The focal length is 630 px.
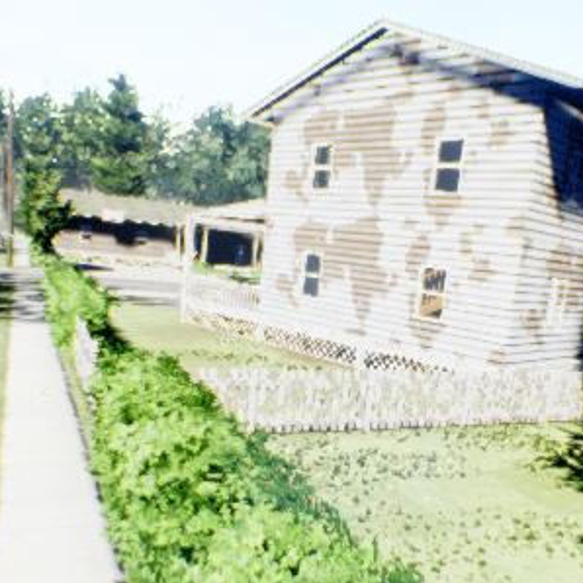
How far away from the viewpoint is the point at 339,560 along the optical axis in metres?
3.80

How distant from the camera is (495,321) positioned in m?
16.1

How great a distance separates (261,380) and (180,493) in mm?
7273

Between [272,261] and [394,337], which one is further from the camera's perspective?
[272,261]

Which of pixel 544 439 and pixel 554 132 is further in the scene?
pixel 554 132

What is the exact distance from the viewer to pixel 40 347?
18.2 meters

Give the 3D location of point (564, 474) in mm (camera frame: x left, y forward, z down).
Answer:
(-5034, 10705, 3357)

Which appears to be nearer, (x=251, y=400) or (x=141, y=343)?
(x=251, y=400)

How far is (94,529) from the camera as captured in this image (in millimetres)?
7271

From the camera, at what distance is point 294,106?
22285mm

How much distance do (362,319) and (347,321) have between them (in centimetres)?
68

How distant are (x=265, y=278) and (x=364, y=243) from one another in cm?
492

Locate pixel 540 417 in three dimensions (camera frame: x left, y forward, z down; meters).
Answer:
(-6.06, 14.32, 3.06)

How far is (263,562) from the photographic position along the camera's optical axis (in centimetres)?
343

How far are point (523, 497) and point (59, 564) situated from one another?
6.81 m

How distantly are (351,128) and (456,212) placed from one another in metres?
4.96

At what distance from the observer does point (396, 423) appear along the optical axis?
12.8 metres

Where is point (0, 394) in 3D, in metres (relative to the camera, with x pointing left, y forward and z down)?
(5.65, 12.89, 2.10)

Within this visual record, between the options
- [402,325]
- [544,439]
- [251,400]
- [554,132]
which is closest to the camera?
[251,400]

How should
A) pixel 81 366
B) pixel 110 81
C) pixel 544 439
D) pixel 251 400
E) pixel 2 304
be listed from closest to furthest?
pixel 251 400 < pixel 544 439 < pixel 81 366 < pixel 2 304 < pixel 110 81

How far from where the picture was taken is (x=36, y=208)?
4818 centimetres

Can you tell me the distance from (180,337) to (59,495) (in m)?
14.8

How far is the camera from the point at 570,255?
1770 cm
